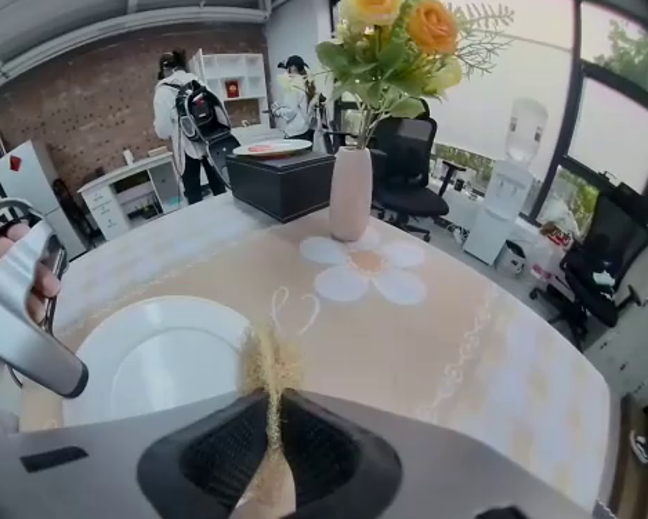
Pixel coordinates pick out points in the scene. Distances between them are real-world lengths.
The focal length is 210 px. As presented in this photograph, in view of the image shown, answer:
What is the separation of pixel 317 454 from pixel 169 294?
23.9 centimetres

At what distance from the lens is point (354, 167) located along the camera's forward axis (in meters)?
0.256

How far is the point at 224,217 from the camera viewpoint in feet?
1.214

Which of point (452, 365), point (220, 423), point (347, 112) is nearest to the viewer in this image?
point (220, 423)

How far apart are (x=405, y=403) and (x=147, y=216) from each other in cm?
307.9

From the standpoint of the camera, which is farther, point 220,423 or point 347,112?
point 347,112

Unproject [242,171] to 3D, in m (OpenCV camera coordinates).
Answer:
(-0.150, -0.173, 0.371)

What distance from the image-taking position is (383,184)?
157.7 centimetres

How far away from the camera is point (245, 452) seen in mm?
66

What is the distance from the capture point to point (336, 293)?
231 millimetres

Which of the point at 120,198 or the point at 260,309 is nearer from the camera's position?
the point at 260,309

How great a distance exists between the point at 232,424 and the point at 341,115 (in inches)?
130.13

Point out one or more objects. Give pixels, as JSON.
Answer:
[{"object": "plate", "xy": [166, 365]}]

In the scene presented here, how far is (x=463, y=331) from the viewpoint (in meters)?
0.200

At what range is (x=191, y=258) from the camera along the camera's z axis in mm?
266

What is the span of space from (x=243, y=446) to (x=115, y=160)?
3284mm

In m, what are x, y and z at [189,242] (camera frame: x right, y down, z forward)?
(-0.219, -0.034, 0.301)

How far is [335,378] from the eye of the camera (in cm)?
15.3
